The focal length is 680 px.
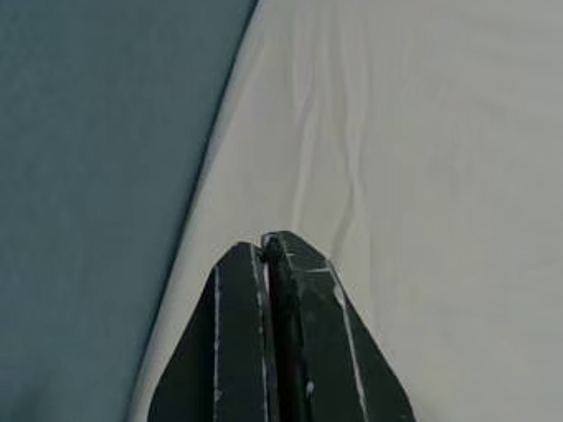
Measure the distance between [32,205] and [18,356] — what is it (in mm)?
70

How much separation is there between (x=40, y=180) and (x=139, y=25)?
0.516 feet

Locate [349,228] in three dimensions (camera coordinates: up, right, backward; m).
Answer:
(-0.013, 0.051, -0.522)

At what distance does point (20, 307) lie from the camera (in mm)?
301

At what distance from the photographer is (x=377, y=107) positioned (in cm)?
61.3

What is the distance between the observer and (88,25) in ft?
1.147

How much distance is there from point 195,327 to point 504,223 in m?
0.459

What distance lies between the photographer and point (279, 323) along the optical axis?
83 millimetres

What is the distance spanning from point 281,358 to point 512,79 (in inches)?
23.36

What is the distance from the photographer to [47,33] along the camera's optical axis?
0.306 m

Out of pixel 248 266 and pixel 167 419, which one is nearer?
pixel 167 419

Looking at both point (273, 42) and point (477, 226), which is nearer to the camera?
point (477, 226)

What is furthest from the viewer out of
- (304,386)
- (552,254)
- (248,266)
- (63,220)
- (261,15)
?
(261,15)

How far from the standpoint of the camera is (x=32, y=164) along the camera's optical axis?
0.301m

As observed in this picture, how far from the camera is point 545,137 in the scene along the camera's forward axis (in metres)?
0.565

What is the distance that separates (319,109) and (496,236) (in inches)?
7.87

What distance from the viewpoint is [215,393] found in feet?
0.237

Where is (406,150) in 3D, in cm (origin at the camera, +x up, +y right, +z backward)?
(5.0, 10.3, -57.1)

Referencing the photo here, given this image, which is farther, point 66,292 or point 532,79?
point 532,79

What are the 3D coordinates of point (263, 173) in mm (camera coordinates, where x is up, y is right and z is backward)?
(31, -15, -570)

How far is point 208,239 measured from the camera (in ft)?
1.733

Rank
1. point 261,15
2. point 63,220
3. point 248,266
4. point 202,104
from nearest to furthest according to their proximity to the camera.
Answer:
1. point 248,266
2. point 63,220
3. point 202,104
4. point 261,15

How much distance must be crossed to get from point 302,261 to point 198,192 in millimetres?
478
